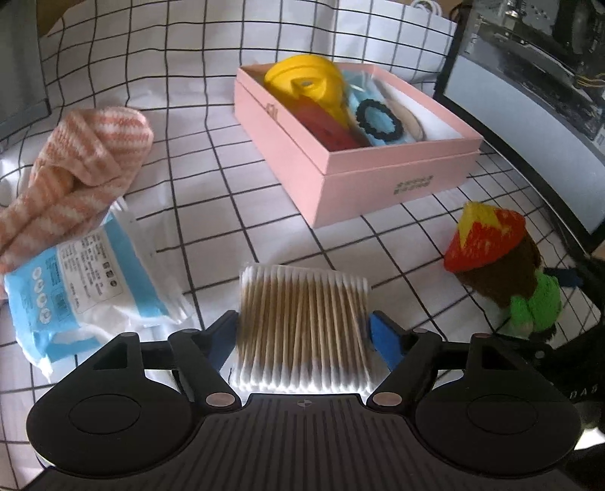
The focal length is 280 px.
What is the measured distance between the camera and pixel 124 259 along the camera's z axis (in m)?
0.142

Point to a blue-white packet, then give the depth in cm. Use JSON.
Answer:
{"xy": [79, 286], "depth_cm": 11.7}

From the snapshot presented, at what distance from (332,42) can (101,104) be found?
30.5cm

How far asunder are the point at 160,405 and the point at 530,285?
0.223 meters

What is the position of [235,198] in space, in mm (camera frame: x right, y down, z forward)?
(-55, -43, 218)

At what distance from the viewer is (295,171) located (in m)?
0.201

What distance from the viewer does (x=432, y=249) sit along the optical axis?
0.214 metres

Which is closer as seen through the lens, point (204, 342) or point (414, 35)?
point (204, 342)

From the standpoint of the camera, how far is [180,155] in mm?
247

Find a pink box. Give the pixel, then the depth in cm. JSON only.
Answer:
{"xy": [378, 166], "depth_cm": 18.5}

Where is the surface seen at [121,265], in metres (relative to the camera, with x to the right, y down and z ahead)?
(-0.104, 0.007, 0.138)

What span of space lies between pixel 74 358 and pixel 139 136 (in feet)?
0.717

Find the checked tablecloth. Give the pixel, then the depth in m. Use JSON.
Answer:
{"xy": [212, 211], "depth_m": 0.208}

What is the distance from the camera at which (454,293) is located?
0.626 feet

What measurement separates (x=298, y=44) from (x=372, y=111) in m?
0.155

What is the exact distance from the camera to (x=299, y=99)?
0.230 m

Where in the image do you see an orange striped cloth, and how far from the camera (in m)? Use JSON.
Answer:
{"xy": [76, 177], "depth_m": 0.188}

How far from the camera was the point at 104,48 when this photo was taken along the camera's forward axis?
18.9 centimetres

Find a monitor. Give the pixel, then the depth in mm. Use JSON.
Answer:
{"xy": [529, 125], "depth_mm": 262}

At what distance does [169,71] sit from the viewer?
9.27 inches

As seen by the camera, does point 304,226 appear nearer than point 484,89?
Yes

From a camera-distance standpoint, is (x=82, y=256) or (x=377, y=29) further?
(x=377, y=29)

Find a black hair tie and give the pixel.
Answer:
(378, 117)
